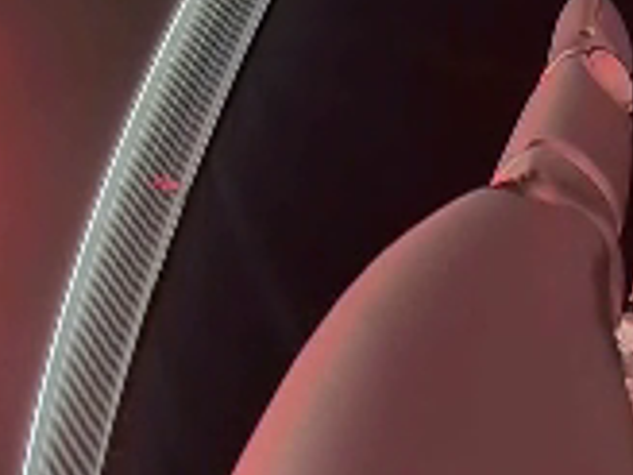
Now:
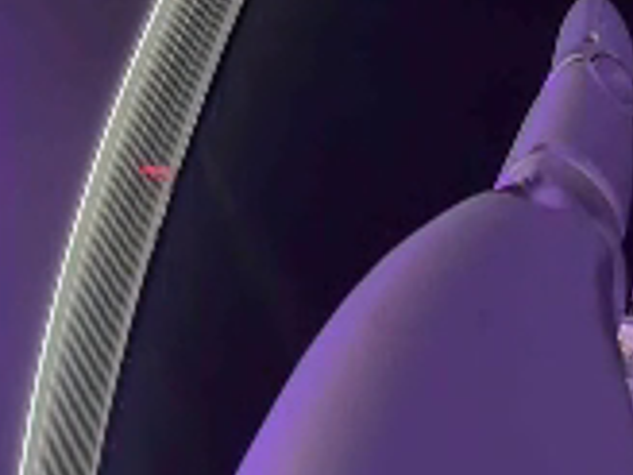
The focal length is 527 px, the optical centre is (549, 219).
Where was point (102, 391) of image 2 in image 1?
[107, 398]
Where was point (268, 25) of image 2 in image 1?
[283, 46]
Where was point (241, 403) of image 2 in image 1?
[247, 419]
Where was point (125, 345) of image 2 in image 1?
[132, 353]
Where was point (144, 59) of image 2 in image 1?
[160, 73]
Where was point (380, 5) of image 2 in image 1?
[395, 36]
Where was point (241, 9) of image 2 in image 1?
[257, 28]
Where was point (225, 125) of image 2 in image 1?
[239, 143]
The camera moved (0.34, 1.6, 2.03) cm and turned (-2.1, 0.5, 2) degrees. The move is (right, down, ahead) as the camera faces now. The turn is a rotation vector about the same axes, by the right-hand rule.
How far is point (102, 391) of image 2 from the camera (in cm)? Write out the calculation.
Same point in image 1: (107, 398)
Lens distortion: too large to triangulate
Estimated depth ≈ 97.7 cm
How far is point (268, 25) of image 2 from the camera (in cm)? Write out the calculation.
Same point in image 1: (283, 46)
Lens distortion: too large to triangulate
Estimated depth ≈ 110.2 cm
